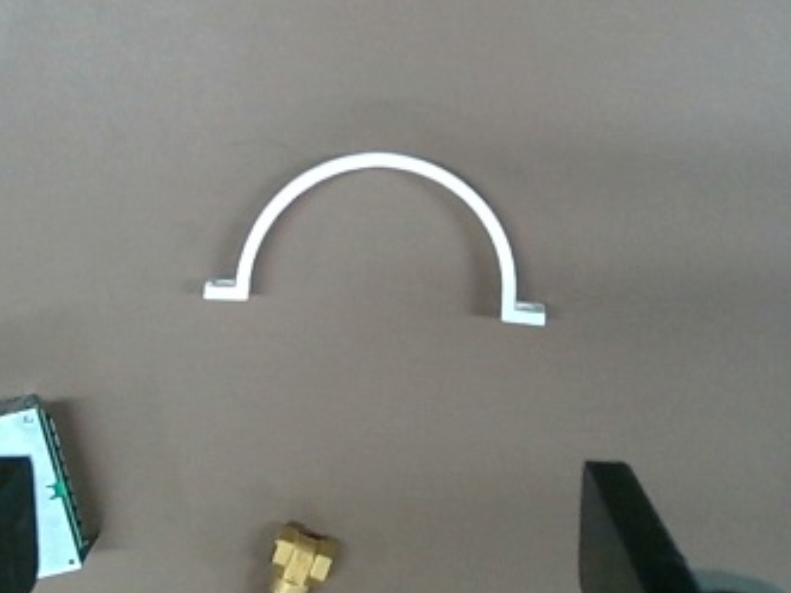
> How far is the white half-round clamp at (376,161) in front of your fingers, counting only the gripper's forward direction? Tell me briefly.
Around 369mm to go.
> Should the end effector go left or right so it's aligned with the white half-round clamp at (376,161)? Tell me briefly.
Right, judging by the image.
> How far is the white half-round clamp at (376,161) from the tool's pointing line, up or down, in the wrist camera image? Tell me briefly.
Approximately 30mm up.
